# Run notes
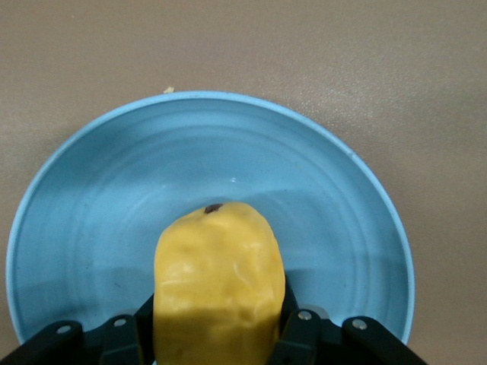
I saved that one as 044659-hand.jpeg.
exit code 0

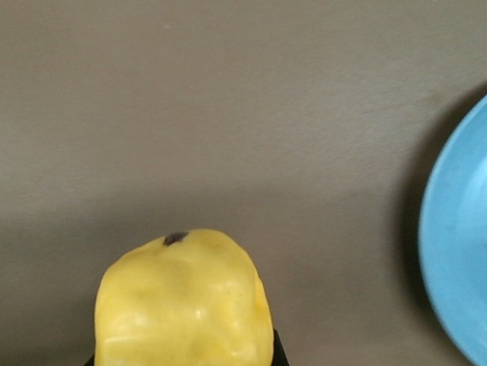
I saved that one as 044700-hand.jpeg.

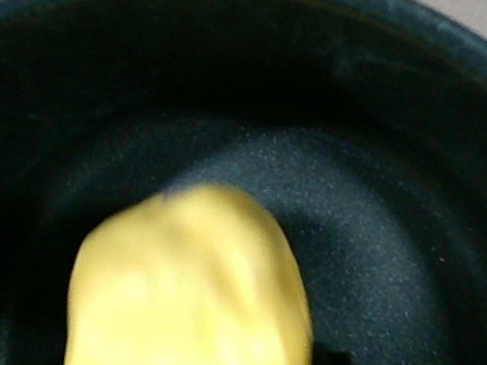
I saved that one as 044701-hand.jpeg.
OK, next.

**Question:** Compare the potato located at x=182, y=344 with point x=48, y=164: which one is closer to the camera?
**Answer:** The potato located at x=182, y=344 is the nearer one.

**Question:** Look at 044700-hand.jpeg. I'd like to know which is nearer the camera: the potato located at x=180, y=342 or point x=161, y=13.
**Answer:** the potato located at x=180, y=342

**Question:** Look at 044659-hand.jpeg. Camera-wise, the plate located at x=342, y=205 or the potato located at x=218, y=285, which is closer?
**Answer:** It's the potato.

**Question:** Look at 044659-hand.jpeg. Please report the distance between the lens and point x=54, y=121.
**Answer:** About 15.6 cm from the camera.

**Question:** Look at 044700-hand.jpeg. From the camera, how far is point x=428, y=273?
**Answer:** It's about 22.2 cm away.

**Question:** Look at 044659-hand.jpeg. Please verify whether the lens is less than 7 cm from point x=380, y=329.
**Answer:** nope

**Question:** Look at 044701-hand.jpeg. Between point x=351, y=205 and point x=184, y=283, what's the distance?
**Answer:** approx 6.4 cm

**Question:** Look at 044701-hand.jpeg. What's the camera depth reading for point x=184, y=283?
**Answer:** 11.7 cm or so.

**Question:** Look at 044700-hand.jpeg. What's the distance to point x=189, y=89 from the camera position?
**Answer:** Depth: 24.9 cm.

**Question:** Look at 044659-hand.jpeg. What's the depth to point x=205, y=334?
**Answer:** 10.8 cm.

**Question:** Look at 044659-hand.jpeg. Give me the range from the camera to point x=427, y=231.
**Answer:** I'd estimate 15.6 cm.

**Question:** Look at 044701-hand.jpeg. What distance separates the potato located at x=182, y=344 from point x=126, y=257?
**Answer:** approx 2.1 cm

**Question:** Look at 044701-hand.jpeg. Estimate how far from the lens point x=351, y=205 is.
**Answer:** 16.4 cm from the camera.

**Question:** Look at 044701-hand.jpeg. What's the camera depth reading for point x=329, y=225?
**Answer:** 16.5 cm or so.

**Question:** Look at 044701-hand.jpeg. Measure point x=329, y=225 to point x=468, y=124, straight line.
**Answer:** My estimate is 6.2 cm.

